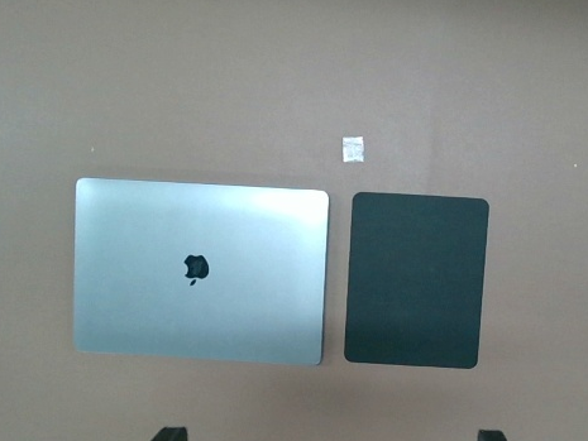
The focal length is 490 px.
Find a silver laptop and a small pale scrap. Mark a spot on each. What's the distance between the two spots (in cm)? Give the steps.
Silver laptop: pixel (190, 269), depth: about 58.8 cm
Small pale scrap: pixel (353, 143), depth: about 58.2 cm
Offset in the image plane: about 24.7 cm
Depth offset = 58.8 - 58.2 = 0.6 cm
Total distance = sqrt(offset in the image plane^2 + depth offset^2) = sqrt(24.7^2 + 0.6^2) = 24.7 cm
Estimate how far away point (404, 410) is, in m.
0.604
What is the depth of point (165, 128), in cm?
58.4
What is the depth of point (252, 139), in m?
0.583
